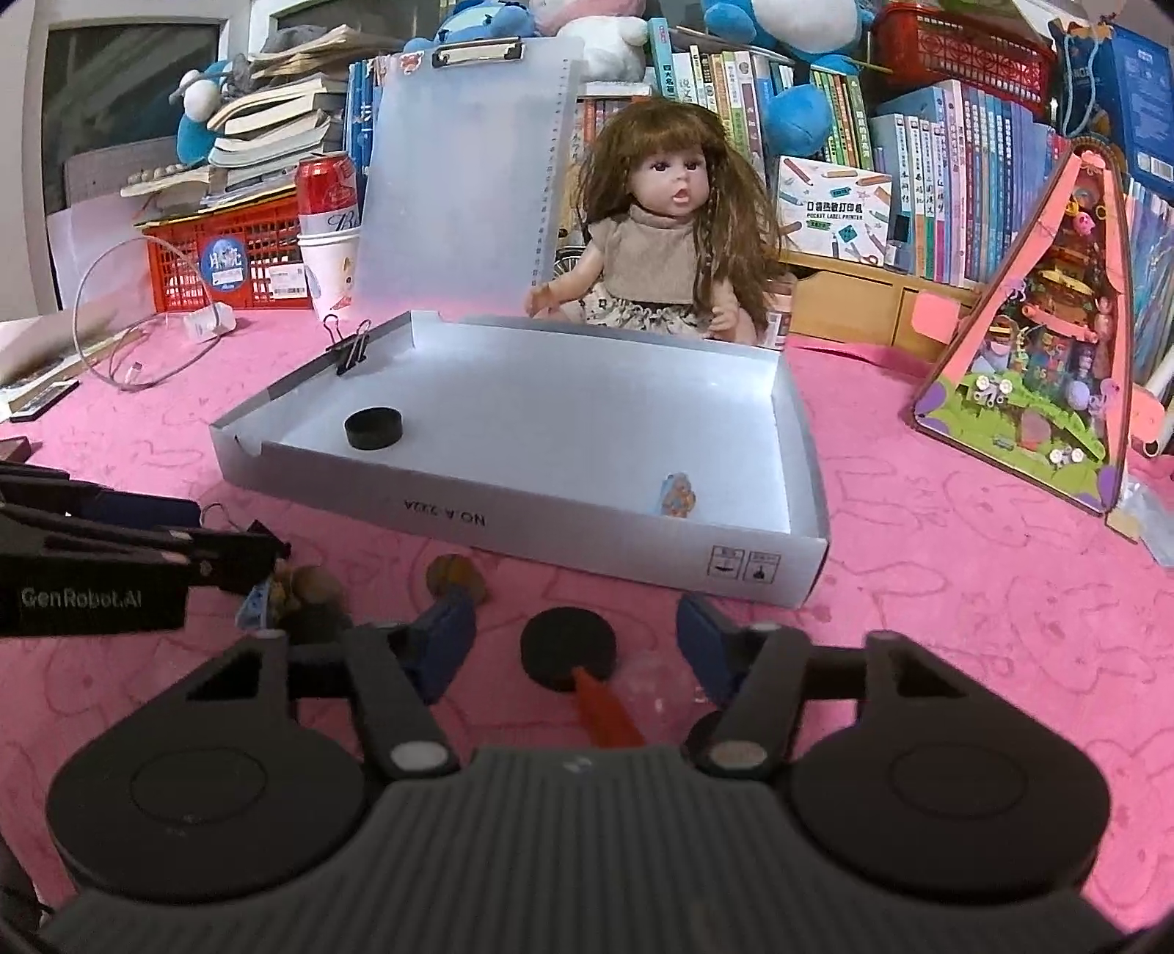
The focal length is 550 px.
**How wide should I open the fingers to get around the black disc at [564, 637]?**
3.3 cm

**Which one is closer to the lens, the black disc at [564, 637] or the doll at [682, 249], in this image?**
the black disc

